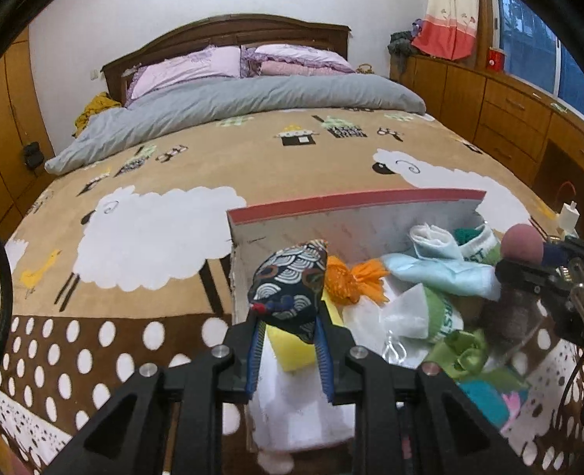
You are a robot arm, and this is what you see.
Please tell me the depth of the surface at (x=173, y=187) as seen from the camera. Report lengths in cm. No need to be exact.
The camera is 39cm from the surface at (x=173, y=187).
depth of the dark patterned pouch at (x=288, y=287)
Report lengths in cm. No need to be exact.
Its depth is about 10cm.
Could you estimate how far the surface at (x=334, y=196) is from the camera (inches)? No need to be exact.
7in.
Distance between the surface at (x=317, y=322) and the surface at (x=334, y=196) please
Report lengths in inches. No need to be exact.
It's about 4in.
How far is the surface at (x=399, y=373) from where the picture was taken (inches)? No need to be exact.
3in, roughly.
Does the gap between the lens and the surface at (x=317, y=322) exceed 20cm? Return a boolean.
False
